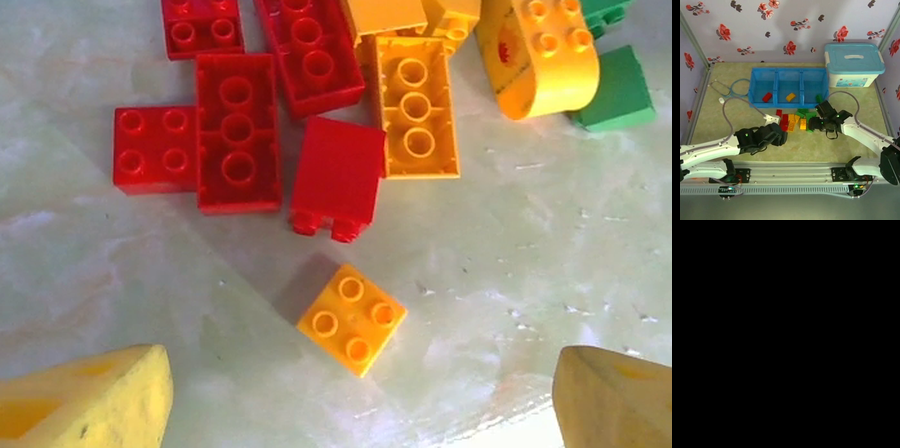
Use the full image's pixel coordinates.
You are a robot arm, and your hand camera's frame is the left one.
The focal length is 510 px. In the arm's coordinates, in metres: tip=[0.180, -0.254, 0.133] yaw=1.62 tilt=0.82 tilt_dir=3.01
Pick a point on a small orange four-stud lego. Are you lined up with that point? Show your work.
Small orange four-stud lego: at (353, 319)
Spot straight below the gripper: (310, 335)
Gap right in the image ≈ 0.015 m
Gap up in the image ≈ 0.006 m
Image right, in the arm's axes = (cos(yaw), sin(yaw)) = (cos(1.62), sin(1.62)) = (-0.049, 0.999)
Image up, in the arm's axes = (-sin(yaw), cos(yaw)) = (-0.999, -0.049)
Move = gap right · image right + gap up · image up = 0.015 · (-0.049, 0.999) + 0.006 · (-0.999, -0.049) = (-0.007, 0.015) m
Target = tip + move = (0.180, -0.254) + (-0.007, 0.015) = (0.173, -0.239) m
Length of the move = √((-0.007)² + 0.015²) = 0.017 m
Lined up (within 0.02 m)? 0.017 < 0.02, so yes
